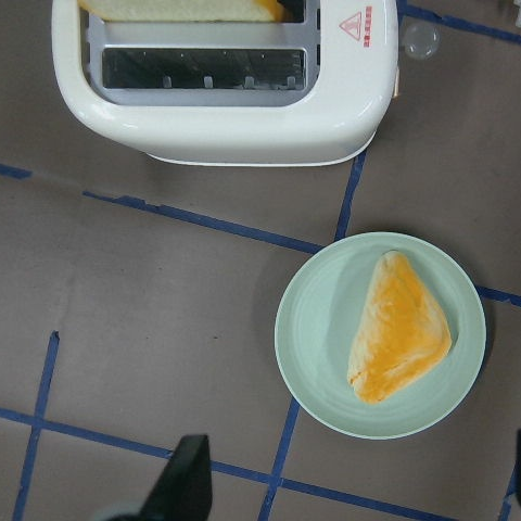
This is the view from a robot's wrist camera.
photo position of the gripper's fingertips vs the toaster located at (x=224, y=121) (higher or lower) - lower
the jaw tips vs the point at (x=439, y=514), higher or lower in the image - higher
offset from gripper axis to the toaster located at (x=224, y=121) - left: 7.5cm / up: 12.8cm
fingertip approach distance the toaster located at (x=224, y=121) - 17.5cm
